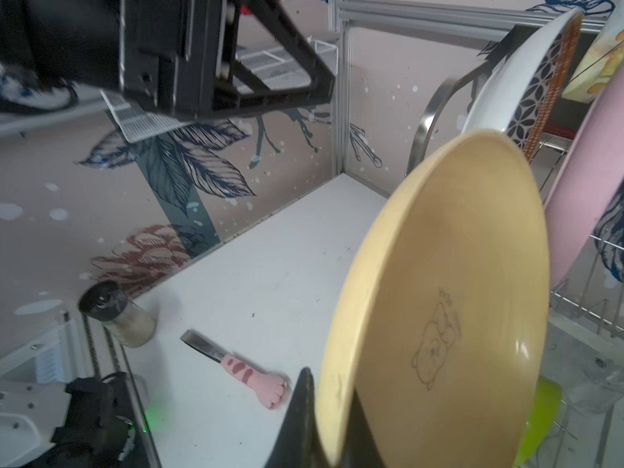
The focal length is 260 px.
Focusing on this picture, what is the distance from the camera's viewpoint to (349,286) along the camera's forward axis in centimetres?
6.6

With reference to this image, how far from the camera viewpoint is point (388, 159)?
0.754m

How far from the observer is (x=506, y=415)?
0.499 ft

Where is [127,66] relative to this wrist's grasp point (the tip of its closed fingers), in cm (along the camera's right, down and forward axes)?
(-8.2, -11.6, 1.9)

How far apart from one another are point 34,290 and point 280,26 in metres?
0.696

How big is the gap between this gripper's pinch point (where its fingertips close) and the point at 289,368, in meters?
0.425

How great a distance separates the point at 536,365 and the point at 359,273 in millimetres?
171

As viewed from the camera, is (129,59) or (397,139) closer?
(129,59)

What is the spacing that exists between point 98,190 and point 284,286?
0.403 m

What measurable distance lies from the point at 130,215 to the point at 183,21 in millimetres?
581

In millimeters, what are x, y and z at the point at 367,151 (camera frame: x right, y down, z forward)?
(176, -239, 804)

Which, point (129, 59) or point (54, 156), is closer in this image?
point (129, 59)

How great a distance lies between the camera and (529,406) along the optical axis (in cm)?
15.6

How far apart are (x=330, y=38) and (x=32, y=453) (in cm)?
82.6

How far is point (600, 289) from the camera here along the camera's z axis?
48.7 cm

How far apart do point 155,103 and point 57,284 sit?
2.102ft

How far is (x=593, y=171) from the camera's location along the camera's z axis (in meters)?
0.151

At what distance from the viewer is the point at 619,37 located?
0.906ft

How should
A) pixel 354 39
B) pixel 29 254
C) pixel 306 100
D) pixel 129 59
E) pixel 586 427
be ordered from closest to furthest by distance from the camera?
pixel 129 59 < pixel 306 100 < pixel 586 427 < pixel 29 254 < pixel 354 39

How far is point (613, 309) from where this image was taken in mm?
483

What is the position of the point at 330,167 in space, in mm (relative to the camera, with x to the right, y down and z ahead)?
(69, -218, 912)

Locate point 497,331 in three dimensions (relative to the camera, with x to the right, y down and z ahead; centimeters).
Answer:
(11.0, 5.4, 15.0)

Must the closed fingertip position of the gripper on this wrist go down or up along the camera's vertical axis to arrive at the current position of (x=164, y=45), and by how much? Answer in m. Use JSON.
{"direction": "up", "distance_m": 0.124}

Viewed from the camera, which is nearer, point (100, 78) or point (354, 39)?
point (100, 78)

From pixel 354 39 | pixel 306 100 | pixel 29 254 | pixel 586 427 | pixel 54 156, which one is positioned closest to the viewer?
pixel 306 100

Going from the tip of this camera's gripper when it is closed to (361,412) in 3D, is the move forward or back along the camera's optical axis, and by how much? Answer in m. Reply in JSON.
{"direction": "back", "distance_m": 0.024}

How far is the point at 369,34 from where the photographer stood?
0.619m
